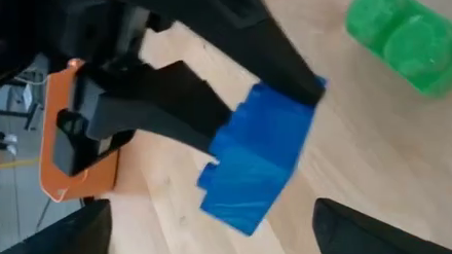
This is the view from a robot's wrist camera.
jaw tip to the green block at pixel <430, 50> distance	12.7 centimeters
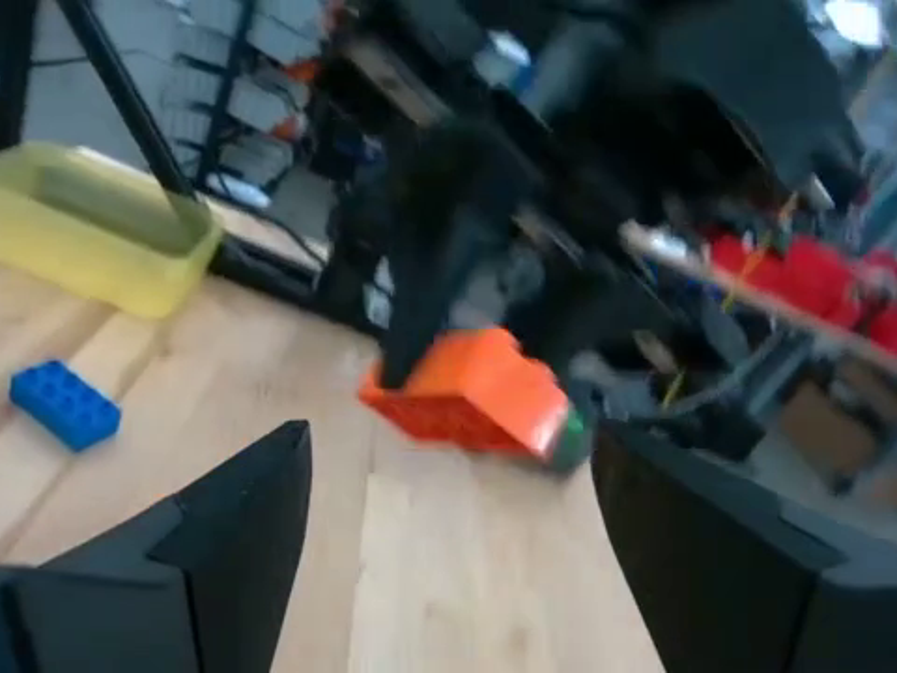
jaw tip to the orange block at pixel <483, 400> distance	4.5 centimeters
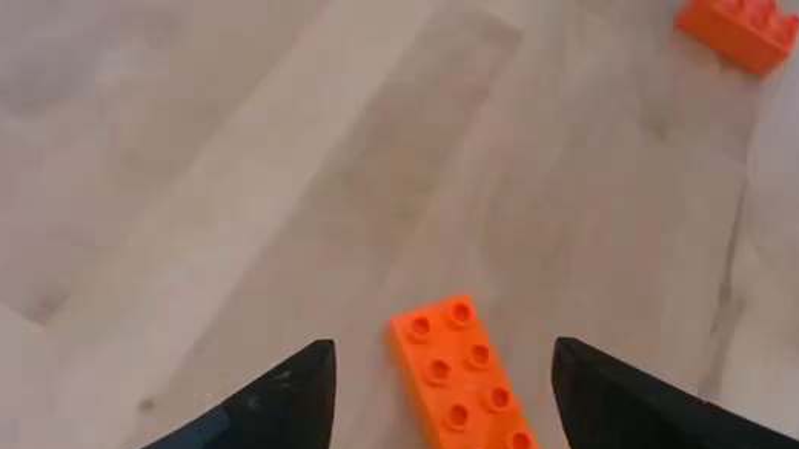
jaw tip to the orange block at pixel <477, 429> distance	6.4 centimeters
